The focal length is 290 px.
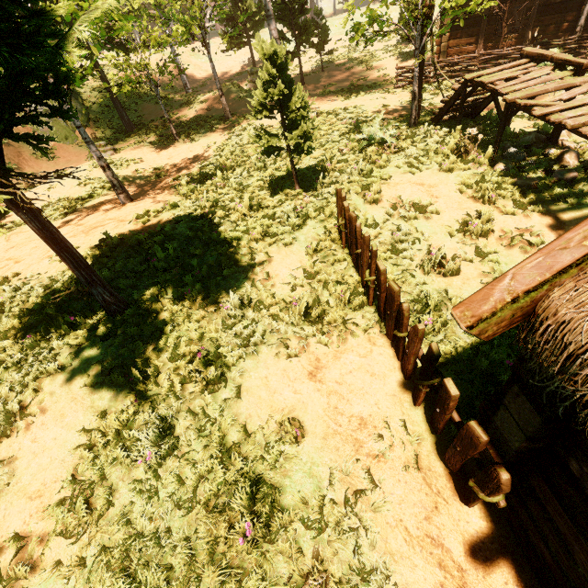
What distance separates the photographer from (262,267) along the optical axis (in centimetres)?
658

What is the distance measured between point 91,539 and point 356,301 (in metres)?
5.02

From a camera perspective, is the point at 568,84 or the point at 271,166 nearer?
the point at 568,84

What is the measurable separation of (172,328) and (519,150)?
9708mm

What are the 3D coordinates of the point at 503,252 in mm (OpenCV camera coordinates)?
(4291, -858, 6035)

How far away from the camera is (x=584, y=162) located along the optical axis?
682cm

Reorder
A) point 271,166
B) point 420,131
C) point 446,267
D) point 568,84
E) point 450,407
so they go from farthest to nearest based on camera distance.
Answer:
point 271,166 > point 420,131 > point 568,84 > point 446,267 > point 450,407

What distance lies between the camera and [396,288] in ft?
13.5

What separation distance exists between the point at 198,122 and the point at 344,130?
10965 millimetres

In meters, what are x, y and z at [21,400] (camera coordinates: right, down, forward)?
(-4.46, 1.74, 4.81)

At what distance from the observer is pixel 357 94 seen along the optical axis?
54.2 ft

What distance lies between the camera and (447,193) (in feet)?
24.1

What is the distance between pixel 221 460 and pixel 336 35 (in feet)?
139

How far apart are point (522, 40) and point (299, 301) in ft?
63.2

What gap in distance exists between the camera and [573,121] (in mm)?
5203

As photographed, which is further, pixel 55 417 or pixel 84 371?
pixel 84 371

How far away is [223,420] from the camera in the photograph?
4.37 metres

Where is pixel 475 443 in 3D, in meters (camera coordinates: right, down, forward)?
(1.75, 1.44, 2.84)

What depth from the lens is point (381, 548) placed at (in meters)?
3.32

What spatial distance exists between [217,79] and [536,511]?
20446 mm

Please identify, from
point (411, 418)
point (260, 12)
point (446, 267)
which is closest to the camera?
point (411, 418)

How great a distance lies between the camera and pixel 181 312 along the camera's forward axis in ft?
18.8

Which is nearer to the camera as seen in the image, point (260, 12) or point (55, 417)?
point (55, 417)
